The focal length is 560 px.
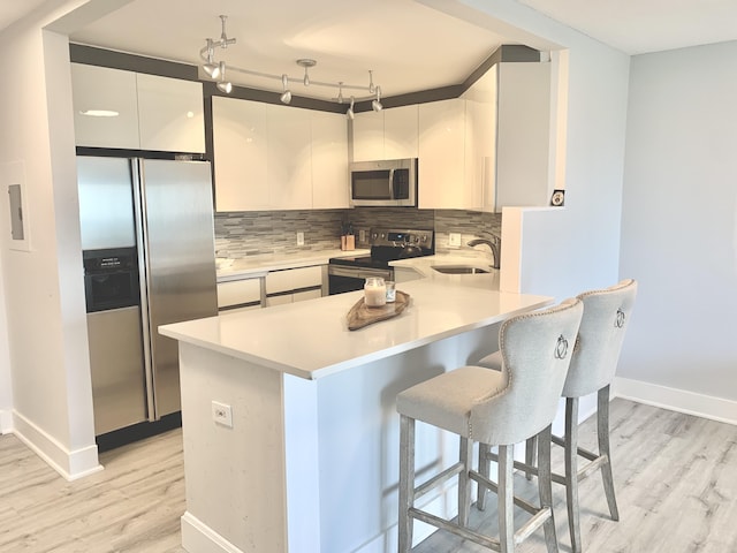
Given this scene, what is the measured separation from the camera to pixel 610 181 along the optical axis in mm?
3639

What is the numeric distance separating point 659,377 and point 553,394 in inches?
92.7

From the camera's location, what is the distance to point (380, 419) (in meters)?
2.24

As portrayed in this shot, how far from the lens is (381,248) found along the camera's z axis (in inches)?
189

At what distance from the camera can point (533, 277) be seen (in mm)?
2959

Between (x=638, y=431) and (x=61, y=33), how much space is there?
384cm

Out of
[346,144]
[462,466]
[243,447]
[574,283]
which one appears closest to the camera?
[243,447]

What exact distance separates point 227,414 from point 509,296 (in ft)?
4.89

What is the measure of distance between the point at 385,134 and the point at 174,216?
2057mm

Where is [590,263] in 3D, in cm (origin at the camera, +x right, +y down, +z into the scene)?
(137, -8, 349)

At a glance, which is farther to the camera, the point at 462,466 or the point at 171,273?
the point at 171,273

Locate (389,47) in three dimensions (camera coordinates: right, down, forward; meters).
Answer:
(0.12, -1.30, 3.21)

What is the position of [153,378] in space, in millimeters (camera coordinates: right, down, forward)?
(-1285, 610, 3377)

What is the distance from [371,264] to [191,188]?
4.98 feet

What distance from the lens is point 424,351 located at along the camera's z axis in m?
2.44

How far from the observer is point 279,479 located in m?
1.88

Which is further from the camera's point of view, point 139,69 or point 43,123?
point 139,69

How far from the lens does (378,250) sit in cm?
480

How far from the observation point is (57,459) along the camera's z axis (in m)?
3.06

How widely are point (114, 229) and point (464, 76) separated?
255 cm

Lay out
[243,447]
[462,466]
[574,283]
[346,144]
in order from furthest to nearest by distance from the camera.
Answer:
[346,144], [574,283], [462,466], [243,447]

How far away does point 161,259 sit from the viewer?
10.9 ft

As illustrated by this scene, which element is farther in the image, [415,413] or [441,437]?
[441,437]
